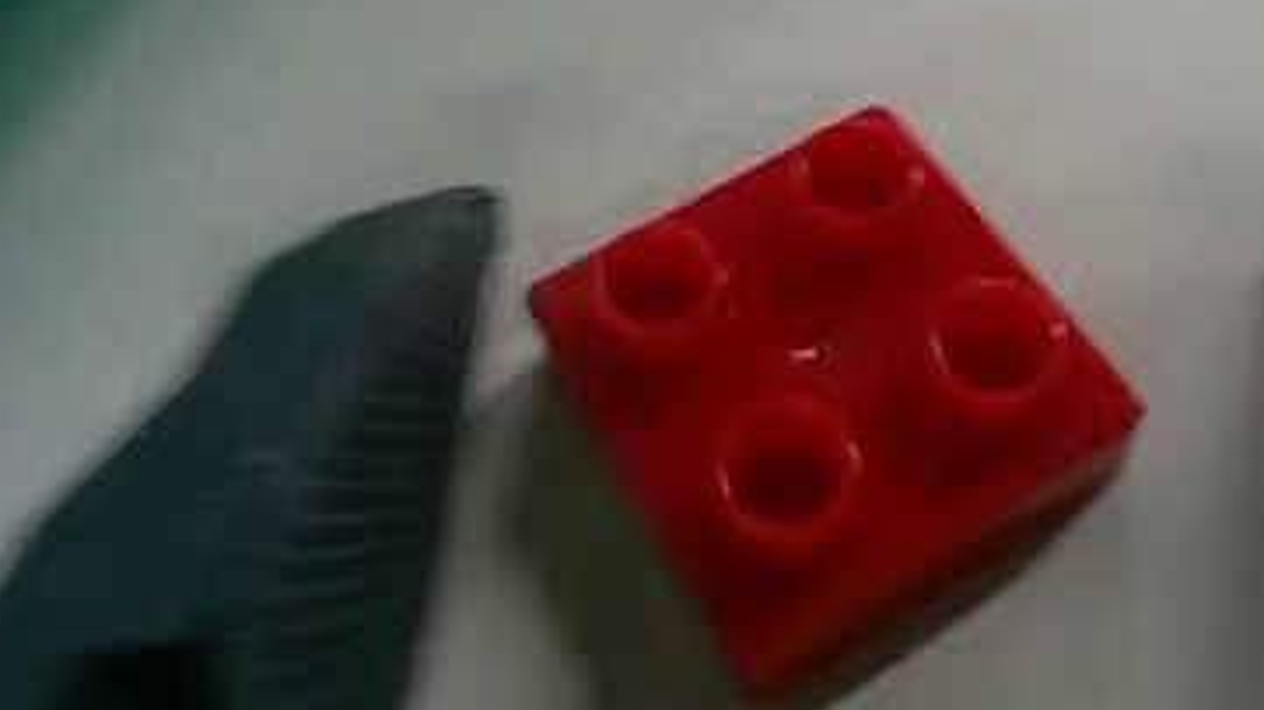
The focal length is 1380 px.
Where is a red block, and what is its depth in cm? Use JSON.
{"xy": [838, 396], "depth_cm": 8.8}
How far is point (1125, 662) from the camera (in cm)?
8.8
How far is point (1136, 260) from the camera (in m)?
0.105
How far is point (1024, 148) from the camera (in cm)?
11.0
